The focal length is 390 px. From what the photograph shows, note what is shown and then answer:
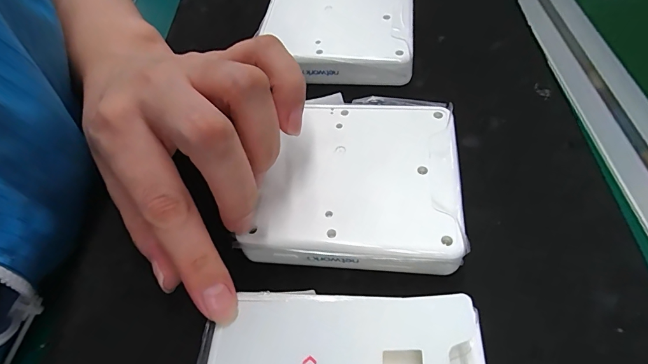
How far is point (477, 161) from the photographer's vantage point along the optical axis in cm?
19.8

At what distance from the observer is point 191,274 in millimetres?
139

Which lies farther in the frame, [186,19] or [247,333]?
[186,19]

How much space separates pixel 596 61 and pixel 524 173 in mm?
110

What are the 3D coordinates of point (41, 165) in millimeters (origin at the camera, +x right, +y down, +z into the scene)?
(-114, -7, 157)

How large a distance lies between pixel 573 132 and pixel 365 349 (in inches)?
6.27

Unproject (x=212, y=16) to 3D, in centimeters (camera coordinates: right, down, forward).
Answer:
(-8.3, -12.3, 29.1)

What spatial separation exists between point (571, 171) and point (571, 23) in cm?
12.8

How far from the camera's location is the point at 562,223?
0.563 ft

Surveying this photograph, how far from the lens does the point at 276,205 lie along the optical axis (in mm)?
170

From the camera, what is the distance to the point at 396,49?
22.4cm

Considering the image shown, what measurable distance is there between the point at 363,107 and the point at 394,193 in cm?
5.4

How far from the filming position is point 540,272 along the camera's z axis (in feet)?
0.54

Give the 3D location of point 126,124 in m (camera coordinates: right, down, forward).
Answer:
(-0.073, -0.021, 0.145)

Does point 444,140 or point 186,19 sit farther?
point 186,19

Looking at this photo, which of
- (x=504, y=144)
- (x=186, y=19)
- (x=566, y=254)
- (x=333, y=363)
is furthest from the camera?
(x=186, y=19)

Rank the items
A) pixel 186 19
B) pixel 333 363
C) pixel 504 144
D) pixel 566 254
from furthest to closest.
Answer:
pixel 186 19 > pixel 504 144 > pixel 566 254 > pixel 333 363

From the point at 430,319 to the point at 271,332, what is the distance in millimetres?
56

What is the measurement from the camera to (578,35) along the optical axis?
0.25 meters

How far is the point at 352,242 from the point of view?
158mm

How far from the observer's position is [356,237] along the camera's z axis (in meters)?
0.16

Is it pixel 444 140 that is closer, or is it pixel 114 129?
pixel 114 129

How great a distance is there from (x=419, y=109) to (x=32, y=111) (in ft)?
0.55
